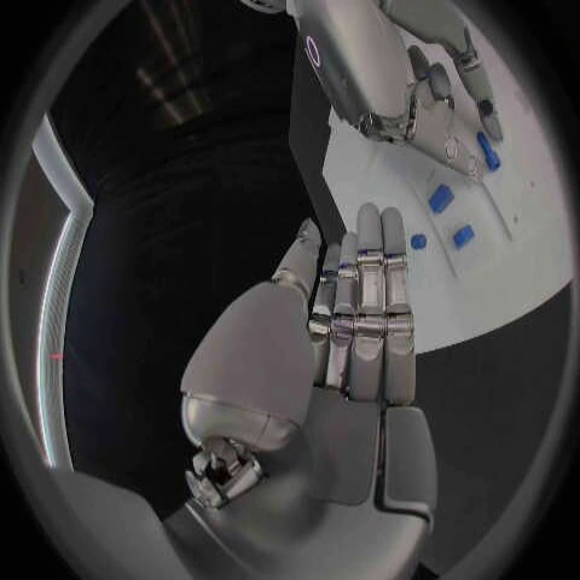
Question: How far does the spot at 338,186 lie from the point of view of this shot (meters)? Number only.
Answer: 0.289

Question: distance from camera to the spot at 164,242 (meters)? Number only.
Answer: 0.678

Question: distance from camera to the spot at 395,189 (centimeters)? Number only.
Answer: 16.6

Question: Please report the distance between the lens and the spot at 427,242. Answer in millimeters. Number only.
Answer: 141

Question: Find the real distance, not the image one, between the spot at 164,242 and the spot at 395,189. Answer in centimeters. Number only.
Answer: 93.9

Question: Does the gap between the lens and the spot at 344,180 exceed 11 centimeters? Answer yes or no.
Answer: Yes

